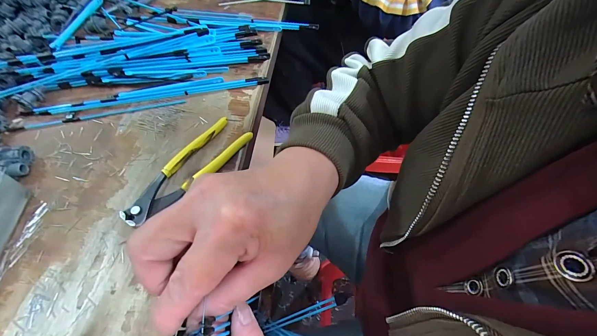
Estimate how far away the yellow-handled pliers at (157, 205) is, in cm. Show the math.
Opposite edges: (131, 226), (250, 131)
Actual size across the view ≈ 17.7 cm
Apparent size = √((250 − 131)² + (226 − 131)²) = 152 px
Focal length ≈ 270 px
Distance = focal length × actual size ÷ apparent size = 270 × 17.7 ÷ 152 = 31.4 cm
